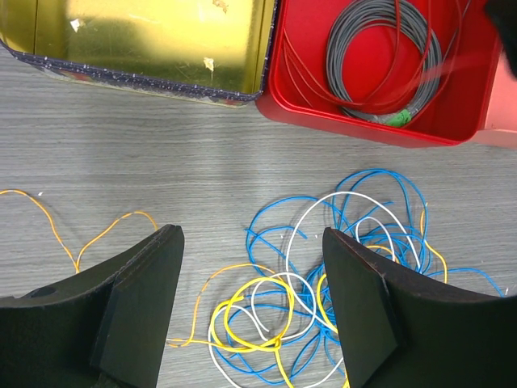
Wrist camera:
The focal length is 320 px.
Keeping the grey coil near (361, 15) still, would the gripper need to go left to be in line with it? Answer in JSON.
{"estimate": false}
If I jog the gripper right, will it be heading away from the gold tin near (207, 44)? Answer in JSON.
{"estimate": true}
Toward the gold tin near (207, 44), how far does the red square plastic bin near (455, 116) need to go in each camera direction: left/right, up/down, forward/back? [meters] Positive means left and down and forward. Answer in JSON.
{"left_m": 0.222, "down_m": -0.052, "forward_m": -0.029}
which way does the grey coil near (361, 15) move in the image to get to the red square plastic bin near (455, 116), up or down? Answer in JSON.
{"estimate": "down"}
